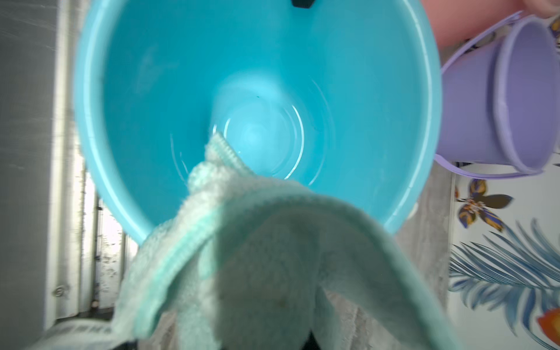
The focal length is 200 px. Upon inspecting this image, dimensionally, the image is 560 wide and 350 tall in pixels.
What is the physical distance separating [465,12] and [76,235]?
0.659 meters

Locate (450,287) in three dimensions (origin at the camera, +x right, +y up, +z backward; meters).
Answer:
(0.512, -0.308, -0.562)

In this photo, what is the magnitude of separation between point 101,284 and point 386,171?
13.74 inches

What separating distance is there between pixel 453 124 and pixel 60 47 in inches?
21.12

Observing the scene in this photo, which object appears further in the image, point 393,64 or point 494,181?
point 494,181

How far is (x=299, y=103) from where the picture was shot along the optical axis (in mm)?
276

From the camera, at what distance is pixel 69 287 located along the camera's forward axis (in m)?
0.233

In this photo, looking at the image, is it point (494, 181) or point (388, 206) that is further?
point (494, 181)

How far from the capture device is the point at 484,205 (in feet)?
1.660

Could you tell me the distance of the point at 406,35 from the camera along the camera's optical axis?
0.138 meters

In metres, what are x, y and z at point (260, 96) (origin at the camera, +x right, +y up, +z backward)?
(-0.018, 0.100, -0.279)

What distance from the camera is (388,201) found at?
16.1 cm

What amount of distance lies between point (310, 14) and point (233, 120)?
15.0cm

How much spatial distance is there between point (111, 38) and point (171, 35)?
45mm

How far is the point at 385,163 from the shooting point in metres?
0.175

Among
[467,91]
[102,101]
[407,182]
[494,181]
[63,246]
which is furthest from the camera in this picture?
[494,181]

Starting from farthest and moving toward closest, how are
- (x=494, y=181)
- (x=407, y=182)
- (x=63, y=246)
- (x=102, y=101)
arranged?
(x=494, y=181), (x=63, y=246), (x=407, y=182), (x=102, y=101)

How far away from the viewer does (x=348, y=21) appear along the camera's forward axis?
0.158m

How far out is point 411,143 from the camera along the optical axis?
0.155m

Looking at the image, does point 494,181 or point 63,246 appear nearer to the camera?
point 63,246

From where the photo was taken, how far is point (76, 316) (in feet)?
0.773

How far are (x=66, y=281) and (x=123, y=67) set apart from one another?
260 millimetres

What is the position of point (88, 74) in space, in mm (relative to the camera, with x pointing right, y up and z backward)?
(-103, 51, -109)
